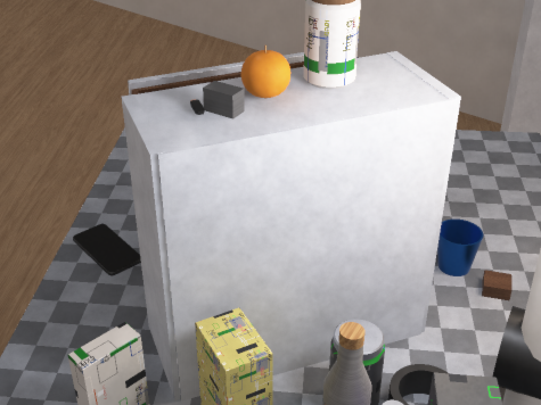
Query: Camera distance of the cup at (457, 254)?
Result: about 1.294 m
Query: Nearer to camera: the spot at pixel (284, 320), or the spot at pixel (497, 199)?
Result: the spot at pixel (284, 320)
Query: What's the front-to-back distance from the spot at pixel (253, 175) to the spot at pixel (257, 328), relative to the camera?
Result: about 0.145 m
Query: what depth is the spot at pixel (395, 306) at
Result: about 1.150 m
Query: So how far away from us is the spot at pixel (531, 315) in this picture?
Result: about 0.905 m
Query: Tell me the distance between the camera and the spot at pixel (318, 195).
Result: about 0.975 m
